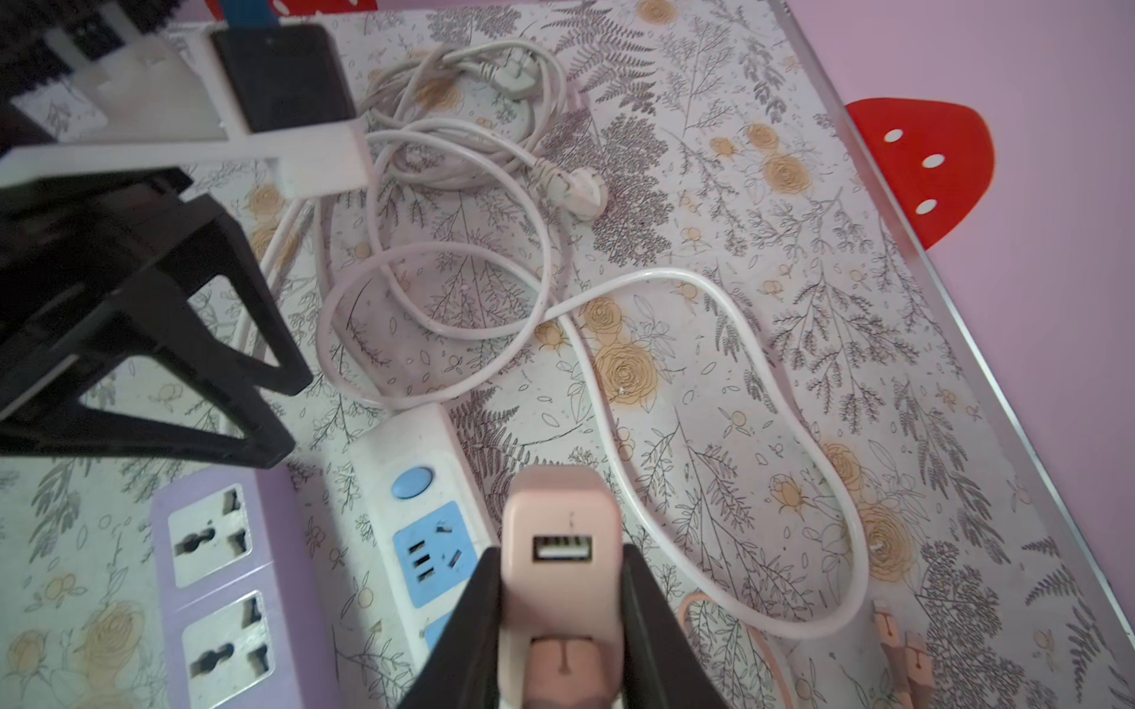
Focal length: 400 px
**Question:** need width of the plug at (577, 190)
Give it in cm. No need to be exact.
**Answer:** 3cm.

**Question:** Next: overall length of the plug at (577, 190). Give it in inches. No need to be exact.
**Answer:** 2in.

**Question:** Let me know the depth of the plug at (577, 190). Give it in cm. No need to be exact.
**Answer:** 28cm.

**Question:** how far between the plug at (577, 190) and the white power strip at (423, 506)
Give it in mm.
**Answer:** 209mm.

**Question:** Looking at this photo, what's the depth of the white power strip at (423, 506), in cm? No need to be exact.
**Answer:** 20cm.

